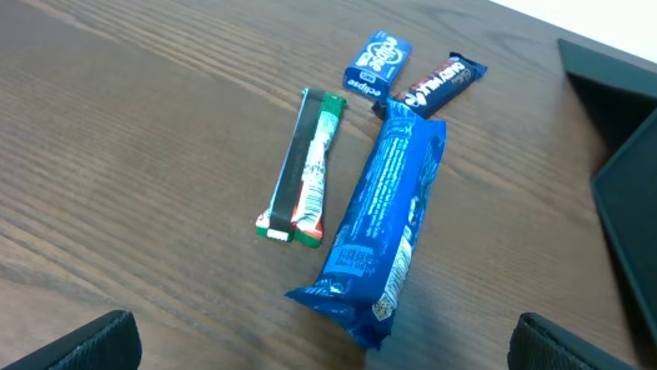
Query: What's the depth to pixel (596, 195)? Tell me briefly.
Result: Pixel (596, 195) sits 0.329 m from the camera.
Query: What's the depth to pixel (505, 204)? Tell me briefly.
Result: Pixel (505, 204) sits 0.306 m from the camera.
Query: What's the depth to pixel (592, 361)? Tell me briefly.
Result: Pixel (592, 361) sits 0.069 m from the camera.
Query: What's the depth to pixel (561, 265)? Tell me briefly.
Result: Pixel (561, 265) sits 0.281 m from the camera.
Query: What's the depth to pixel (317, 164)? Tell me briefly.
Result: Pixel (317, 164) sits 0.260 m from the camera.
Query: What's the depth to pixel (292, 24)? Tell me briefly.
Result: Pixel (292, 24) sits 0.398 m from the camera.
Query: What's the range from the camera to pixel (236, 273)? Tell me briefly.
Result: Pixel (236, 273) lies at roughly 0.224 m from the camera.
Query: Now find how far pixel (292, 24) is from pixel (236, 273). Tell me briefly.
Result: The Euclidean distance from pixel (236, 273) to pixel (292, 24) measures 0.270 m.
